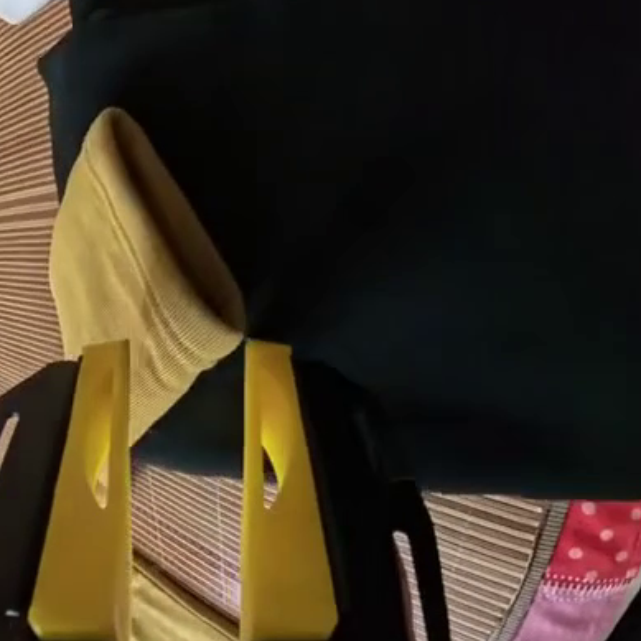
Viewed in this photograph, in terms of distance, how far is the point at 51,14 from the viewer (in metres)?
0.307

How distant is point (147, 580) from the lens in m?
0.435

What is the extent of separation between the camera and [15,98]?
35.8 centimetres

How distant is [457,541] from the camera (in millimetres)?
238

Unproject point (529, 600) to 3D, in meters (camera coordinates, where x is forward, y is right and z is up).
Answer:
(0.217, 0.123, -0.143)

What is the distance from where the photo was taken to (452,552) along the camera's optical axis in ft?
0.792

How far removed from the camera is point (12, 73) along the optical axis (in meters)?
0.351

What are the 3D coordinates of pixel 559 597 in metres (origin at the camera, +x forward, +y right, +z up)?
(0.207, 0.135, -0.136)

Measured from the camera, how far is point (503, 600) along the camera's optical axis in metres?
0.226

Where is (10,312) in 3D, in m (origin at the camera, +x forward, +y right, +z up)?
(0.447, -0.350, 0.015)

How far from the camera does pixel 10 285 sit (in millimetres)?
433

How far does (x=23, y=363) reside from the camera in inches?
17.90
